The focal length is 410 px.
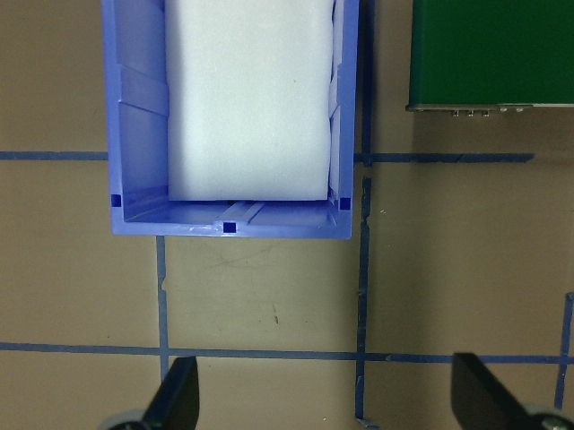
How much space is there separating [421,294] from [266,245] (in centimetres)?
18.9

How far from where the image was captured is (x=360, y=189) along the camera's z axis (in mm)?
467

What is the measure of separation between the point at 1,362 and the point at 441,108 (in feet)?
1.959

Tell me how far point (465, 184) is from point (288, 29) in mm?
252

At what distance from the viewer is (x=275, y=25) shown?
41.6 cm

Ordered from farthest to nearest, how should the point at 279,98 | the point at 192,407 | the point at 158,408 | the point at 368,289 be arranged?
the point at 368,289 > the point at 279,98 > the point at 192,407 > the point at 158,408

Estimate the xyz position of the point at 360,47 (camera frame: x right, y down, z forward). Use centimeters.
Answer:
(7.5, -18.1, 44.5)

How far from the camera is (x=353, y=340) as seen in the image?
1.620ft

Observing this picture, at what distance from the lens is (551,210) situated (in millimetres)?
460

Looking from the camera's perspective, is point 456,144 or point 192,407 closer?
point 192,407

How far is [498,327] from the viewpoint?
1.583ft

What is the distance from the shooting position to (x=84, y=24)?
457 mm

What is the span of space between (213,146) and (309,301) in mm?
209

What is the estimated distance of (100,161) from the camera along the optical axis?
0.478 m

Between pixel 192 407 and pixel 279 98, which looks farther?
pixel 279 98

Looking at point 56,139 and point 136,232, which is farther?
point 56,139

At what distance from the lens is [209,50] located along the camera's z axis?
42.3cm

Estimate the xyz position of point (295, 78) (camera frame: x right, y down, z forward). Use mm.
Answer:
(5, -140, 423)

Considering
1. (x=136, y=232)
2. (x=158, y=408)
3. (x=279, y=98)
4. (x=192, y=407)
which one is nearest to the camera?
(x=158, y=408)

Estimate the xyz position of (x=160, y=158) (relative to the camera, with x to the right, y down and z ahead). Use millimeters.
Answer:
(-131, -58, 421)

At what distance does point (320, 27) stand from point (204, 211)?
0.716ft

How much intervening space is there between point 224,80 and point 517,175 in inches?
13.08

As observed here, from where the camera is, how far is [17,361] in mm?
521
